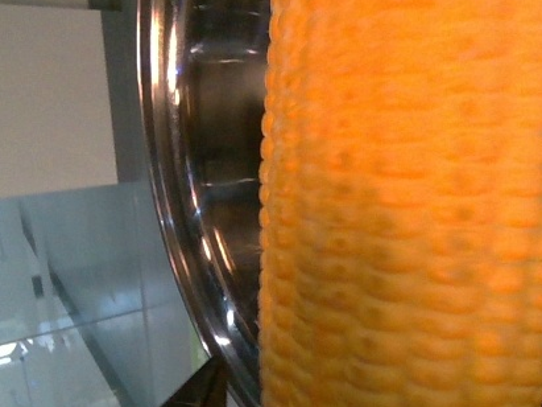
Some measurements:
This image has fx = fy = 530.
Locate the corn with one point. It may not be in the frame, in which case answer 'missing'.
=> (421,267)
